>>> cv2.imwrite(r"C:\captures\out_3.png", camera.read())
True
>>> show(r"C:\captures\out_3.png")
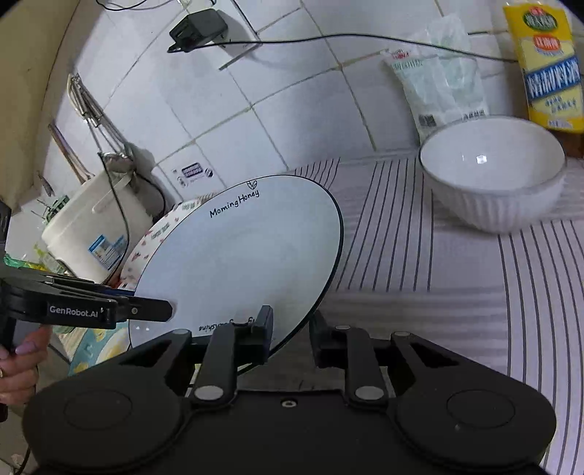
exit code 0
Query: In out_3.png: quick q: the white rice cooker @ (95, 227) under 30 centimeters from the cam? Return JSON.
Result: {"value": false}
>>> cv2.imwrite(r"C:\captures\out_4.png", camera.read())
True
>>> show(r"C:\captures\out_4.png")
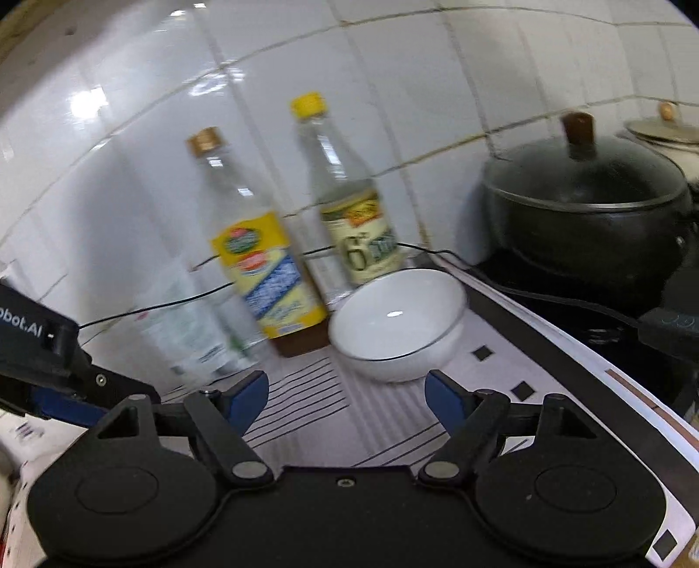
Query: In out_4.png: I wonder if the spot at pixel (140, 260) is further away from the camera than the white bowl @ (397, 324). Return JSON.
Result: {"value": true}
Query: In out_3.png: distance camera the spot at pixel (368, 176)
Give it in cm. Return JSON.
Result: {"value_cm": 30.7}
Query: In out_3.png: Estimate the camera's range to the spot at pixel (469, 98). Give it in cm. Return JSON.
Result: {"value_cm": 19.9}
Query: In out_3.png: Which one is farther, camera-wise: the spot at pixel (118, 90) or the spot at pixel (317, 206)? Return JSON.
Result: {"value": "spot at pixel (118, 90)"}
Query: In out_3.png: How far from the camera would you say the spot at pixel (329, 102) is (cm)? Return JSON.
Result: {"value_cm": 32.6}
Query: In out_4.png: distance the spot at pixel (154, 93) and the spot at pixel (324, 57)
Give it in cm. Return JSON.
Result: {"value_cm": 21.4}
